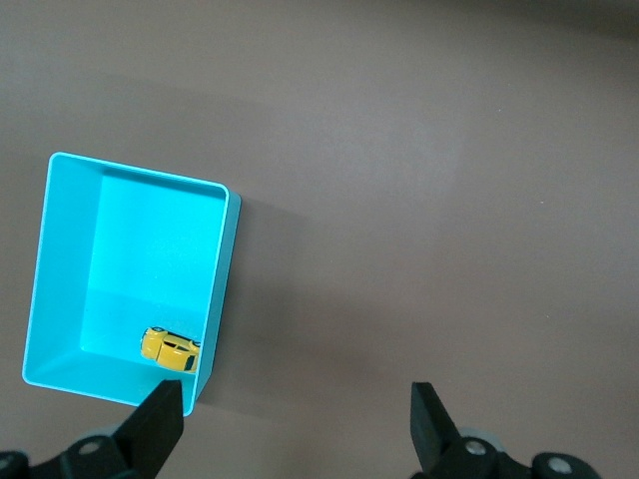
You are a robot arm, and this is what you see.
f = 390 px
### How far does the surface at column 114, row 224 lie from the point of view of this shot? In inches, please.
24.1 inches

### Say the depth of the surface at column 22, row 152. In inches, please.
24.0 inches

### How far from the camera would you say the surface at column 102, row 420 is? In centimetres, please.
64.5 centimetres

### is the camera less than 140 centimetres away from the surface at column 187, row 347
yep

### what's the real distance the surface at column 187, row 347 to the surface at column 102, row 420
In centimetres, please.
21.7 centimetres

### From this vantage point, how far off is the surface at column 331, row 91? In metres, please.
0.582 metres

